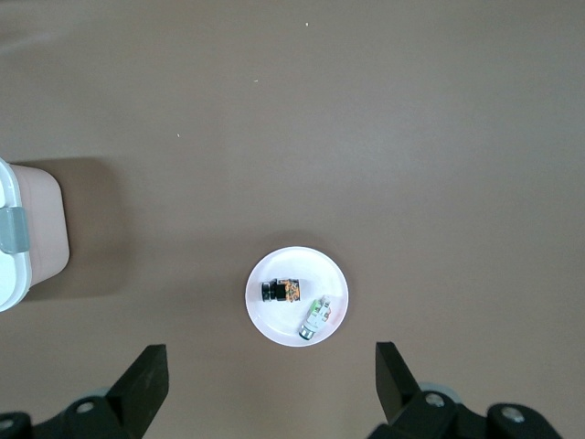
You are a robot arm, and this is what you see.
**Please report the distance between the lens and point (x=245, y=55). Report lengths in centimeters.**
About 61.0 centimeters.

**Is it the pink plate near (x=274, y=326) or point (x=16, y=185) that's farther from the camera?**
Farther: the pink plate near (x=274, y=326)

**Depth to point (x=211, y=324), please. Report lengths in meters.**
Estimated at 0.658 meters.

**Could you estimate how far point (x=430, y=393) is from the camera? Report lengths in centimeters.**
Estimated at 10.8 centimeters.

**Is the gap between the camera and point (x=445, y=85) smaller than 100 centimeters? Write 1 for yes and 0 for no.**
1

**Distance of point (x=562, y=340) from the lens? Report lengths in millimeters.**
I'd estimate 645 millimeters.

